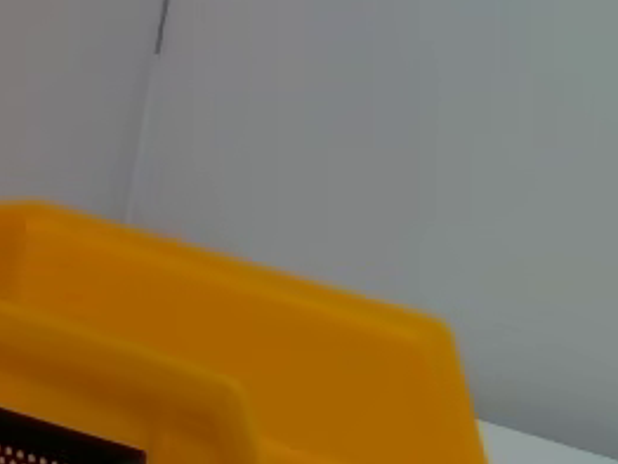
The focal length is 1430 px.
How far does the camera sit from the bin at (199, 406) (m)? Leave out the unit.
Answer: 0.383
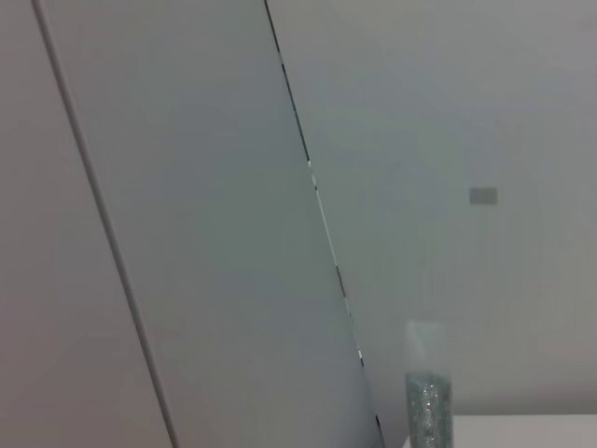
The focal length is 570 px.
How far does the camera sit from the spot at pixel (90, 35) (m)? Leave out the unit.
Answer: 0.386
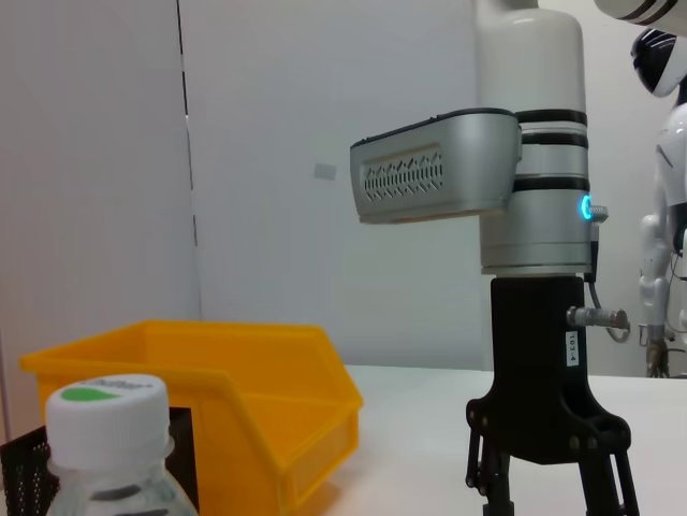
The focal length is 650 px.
How far does the camera sit from the yellow bin at (269, 409) (m)? Leave out the unit.
Answer: 0.548
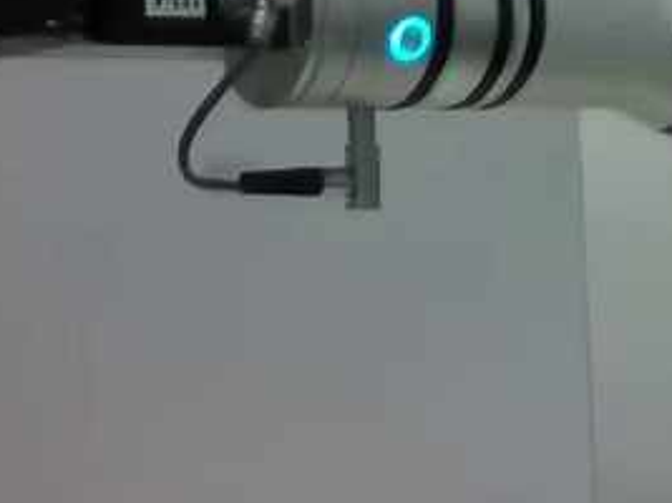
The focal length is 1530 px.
How far does the camera sit from the spot at pixel (94, 285) (m)? Leave out the unit.
Answer: 0.918
